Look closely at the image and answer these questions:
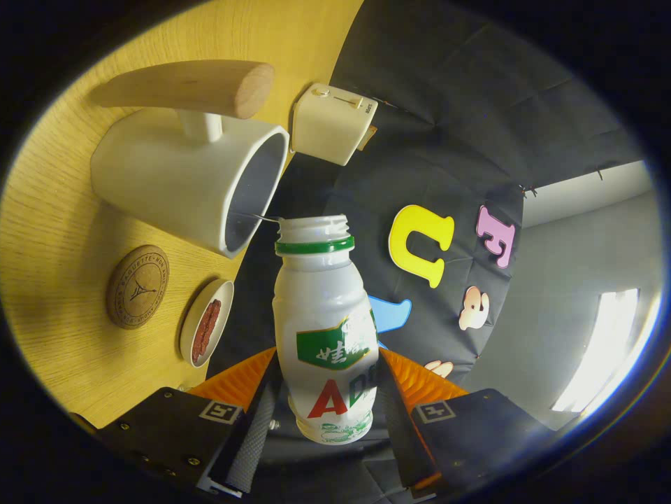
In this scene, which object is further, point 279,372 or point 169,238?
point 169,238

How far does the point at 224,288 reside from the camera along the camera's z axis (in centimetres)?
38.0

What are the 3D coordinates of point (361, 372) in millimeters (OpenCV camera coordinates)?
(14, 71, 103)

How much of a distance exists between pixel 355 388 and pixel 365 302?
0.183 feet

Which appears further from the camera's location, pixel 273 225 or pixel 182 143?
pixel 273 225

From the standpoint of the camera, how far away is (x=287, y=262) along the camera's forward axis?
0.339 ft

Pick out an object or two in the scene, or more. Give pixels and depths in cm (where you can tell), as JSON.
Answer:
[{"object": "tabletop", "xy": [53, 231]}, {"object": "coaster", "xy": [138, 286], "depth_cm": 13.9}, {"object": "small dish", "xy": [205, 322]}, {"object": "cup", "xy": [179, 175], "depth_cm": 7.7}, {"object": "uncapped bottle", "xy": [326, 322], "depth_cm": 9.6}]

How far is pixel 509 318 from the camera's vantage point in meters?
0.887

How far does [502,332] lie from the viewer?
0.876 m

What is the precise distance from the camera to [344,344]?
0.321 feet

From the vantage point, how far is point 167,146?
7.5cm

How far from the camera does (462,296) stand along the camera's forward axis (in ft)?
2.658

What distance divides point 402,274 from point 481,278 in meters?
0.404

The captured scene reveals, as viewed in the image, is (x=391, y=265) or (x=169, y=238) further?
(x=391, y=265)

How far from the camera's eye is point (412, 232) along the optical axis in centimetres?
76.8

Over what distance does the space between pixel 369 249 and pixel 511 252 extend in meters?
0.763

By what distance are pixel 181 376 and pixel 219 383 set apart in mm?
361

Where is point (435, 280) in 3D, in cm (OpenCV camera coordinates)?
(37.1, 11.7, 78.5)
